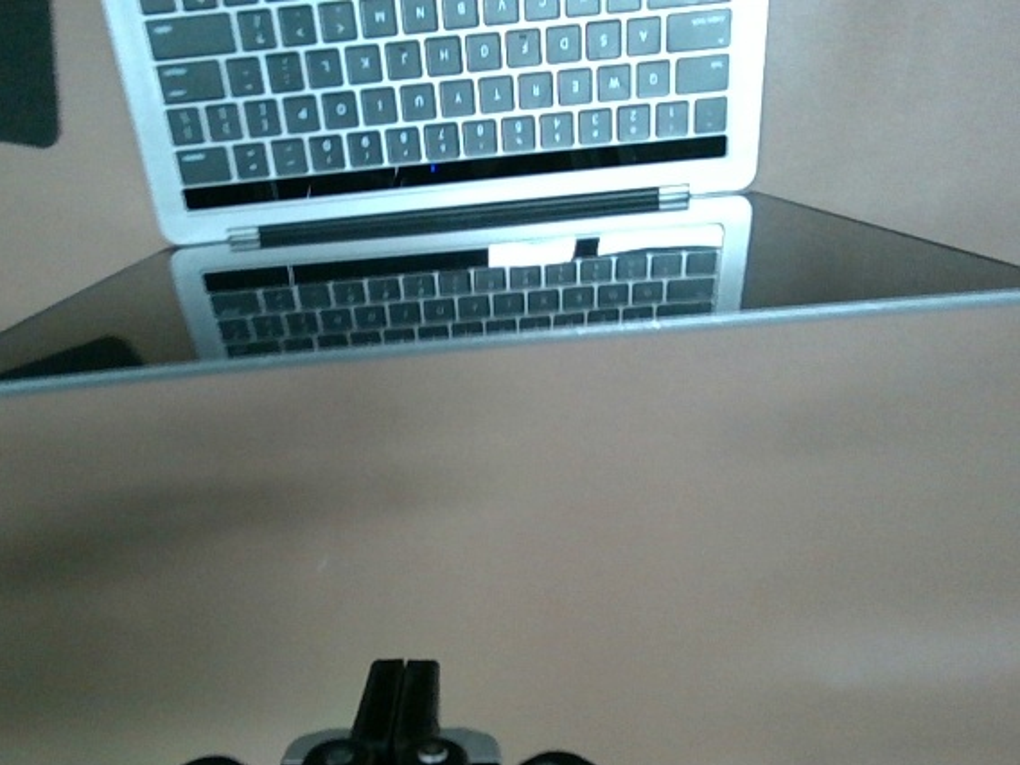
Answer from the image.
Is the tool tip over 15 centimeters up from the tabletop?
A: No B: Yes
B
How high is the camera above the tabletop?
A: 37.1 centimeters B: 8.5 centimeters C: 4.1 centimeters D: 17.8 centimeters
A
